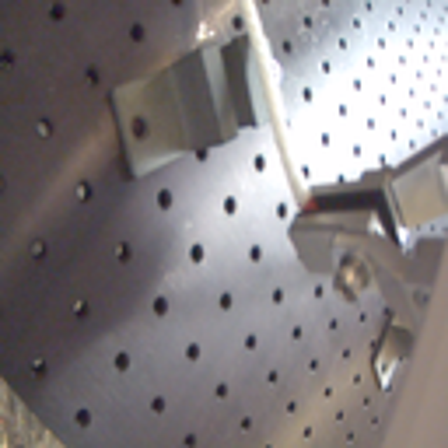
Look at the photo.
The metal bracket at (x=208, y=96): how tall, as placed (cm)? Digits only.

2.9

